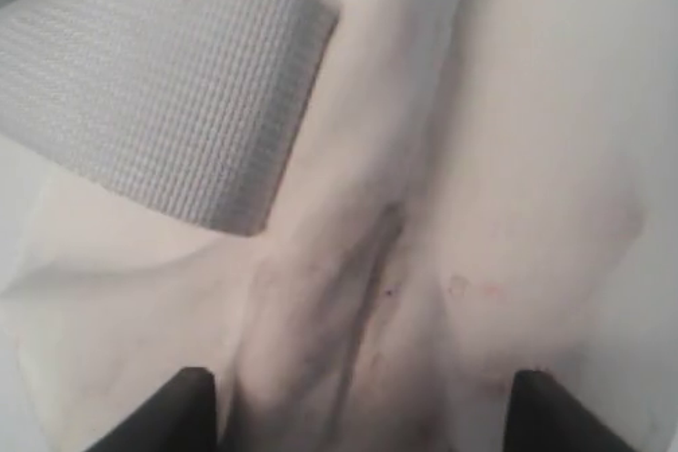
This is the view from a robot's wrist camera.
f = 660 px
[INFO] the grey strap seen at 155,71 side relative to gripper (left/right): left
